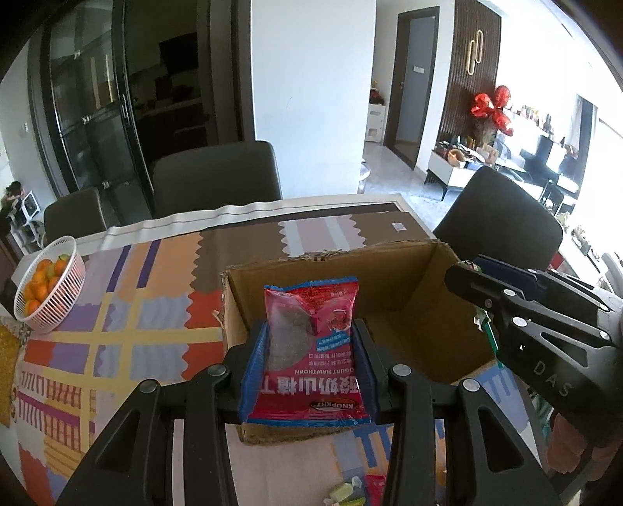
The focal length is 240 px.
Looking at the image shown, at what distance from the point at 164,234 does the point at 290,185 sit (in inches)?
38.64

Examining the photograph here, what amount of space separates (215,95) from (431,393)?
1.518 meters

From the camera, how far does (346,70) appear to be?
88.5 cm

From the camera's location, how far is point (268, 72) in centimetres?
84.7

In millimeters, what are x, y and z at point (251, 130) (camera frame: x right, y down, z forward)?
(-289, -679, 1056)

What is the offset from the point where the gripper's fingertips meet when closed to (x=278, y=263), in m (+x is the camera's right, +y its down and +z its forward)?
(-0.026, -0.036, 0.080)

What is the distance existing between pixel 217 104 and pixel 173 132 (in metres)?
2.041

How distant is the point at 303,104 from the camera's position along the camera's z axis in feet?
3.298

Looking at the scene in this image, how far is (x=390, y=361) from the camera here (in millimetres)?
83

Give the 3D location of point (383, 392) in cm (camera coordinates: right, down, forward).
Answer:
(2.5, 4.3, 6.9)

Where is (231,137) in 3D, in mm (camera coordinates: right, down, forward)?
(-453, -751, 1216)

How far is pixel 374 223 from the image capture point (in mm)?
505

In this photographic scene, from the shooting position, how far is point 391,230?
1.603 feet

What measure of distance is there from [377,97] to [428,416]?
376.2cm

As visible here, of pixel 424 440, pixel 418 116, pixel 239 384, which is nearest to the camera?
pixel 424 440

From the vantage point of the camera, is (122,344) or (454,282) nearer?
(454,282)

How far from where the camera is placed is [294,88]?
931 mm

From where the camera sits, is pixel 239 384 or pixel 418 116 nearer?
pixel 239 384

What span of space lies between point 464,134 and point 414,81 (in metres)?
1.129

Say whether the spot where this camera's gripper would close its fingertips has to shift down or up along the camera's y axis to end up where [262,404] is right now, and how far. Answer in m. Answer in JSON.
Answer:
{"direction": "down", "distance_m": 0.026}

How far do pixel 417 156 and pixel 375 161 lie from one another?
1.709ft

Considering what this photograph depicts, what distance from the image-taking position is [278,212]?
525mm

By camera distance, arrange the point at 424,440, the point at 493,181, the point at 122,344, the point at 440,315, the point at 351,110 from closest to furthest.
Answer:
the point at 424,440
the point at 440,315
the point at 122,344
the point at 493,181
the point at 351,110

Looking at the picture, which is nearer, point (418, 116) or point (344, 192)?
point (344, 192)

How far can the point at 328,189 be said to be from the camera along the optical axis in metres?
1.407

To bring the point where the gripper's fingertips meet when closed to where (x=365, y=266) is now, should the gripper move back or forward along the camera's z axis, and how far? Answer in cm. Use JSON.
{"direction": "forward", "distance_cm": 10.5}

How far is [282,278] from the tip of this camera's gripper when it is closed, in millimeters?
96
